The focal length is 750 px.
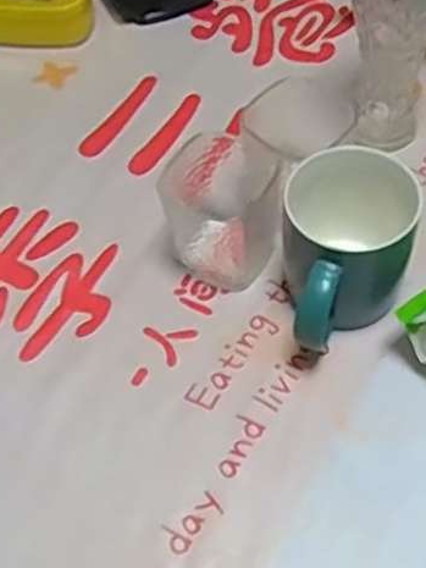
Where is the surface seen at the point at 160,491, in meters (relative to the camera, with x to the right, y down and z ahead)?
(-0.032, 0.126, 0.446)

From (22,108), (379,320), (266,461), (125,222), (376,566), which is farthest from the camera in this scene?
(22,108)

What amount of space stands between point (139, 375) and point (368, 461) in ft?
0.52

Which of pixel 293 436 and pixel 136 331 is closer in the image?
pixel 293 436

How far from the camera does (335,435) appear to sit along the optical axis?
0.46 metres

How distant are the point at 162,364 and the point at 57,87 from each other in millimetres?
296

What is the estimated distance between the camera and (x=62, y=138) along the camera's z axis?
63.7cm

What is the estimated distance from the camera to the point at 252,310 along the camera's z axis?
1.709 ft

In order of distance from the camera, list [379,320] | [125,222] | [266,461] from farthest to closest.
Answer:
[125,222], [379,320], [266,461]

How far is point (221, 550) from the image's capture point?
16.59 inches

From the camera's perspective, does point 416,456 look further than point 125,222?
No

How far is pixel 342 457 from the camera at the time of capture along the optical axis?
0.45 metres

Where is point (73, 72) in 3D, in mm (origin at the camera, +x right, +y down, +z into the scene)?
(-117, -176, 686)

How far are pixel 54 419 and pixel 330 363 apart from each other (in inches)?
7.18

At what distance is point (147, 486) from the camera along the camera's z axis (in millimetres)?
449

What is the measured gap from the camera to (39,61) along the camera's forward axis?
69.9 cm

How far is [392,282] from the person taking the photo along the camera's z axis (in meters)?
0.48

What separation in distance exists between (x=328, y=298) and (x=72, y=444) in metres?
0.18

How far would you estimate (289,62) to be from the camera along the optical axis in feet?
2.21

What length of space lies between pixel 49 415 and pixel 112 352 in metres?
0.06

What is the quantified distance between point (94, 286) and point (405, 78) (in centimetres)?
27.0

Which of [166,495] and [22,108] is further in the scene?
[22,108]

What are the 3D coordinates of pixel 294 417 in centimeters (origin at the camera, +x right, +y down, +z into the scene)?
(5.2, 8.5, 46.8)
